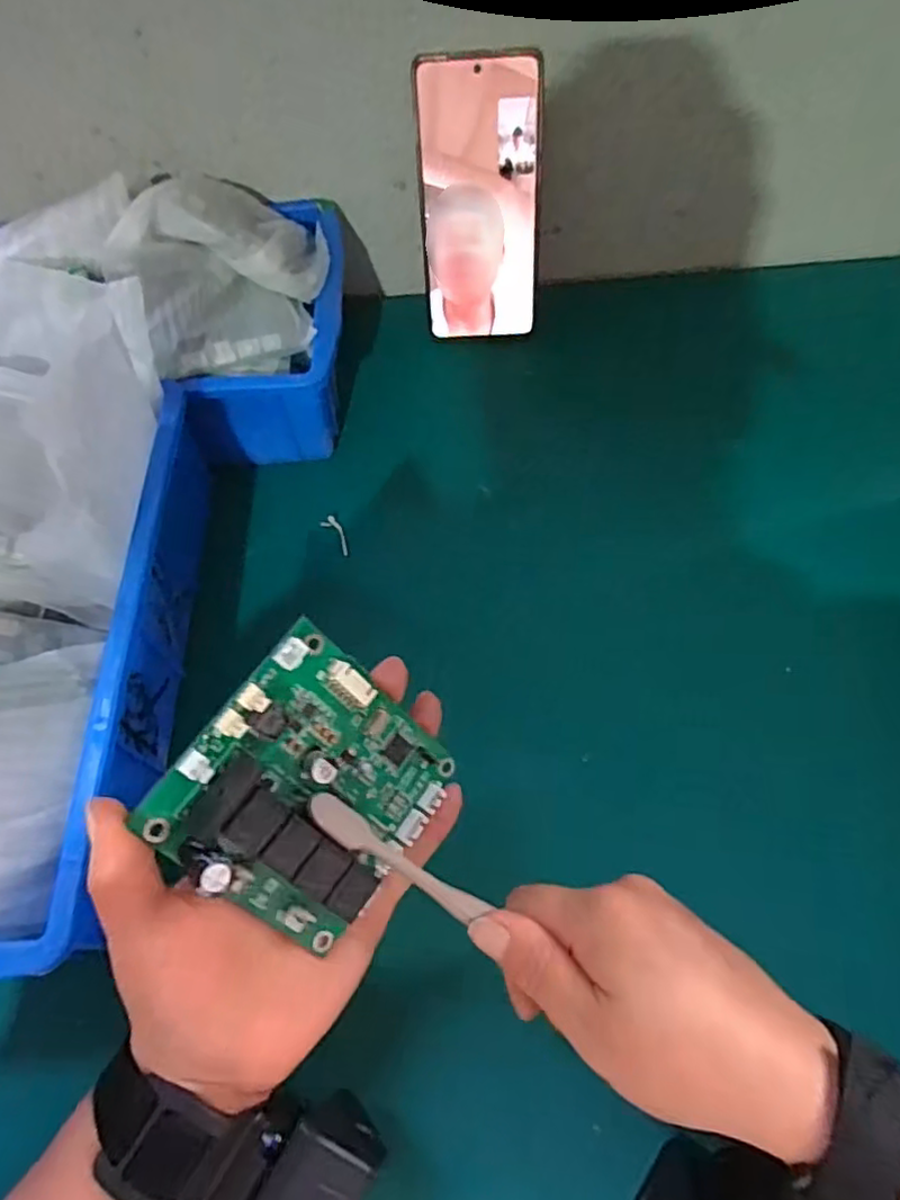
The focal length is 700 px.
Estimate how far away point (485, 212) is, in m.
0.450
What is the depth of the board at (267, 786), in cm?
25.2
